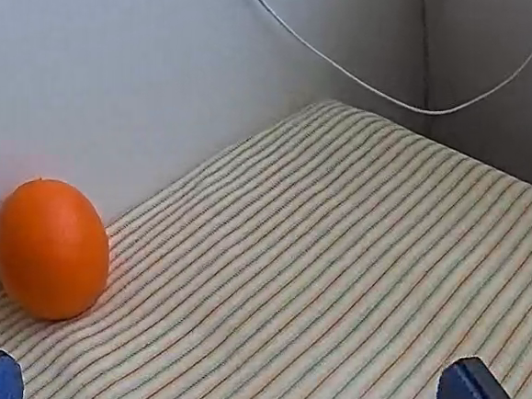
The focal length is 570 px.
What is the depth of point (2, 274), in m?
0.29
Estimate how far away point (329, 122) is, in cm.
39.0
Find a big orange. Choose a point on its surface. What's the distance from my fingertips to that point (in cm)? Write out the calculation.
Where the fingertips would meet: pixel (230, 362), depth ~ 12.9 cm
Big orange: pixel (50, 245), depth ~ 27.9 cm
Forward = object depth - fingertip depth = 27.9 - 12.9 = 15.0 cm
Right of the fingertips ~ -9.1 cm
Down from the fingertips ~ -1.7 cm
Distance = sqrt(forward**2 + right**2 + down**2) = sqrt(15.0**2 + (-9.1)**2 + (-1.7)**2) = 17.6 cm
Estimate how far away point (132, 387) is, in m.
0.26
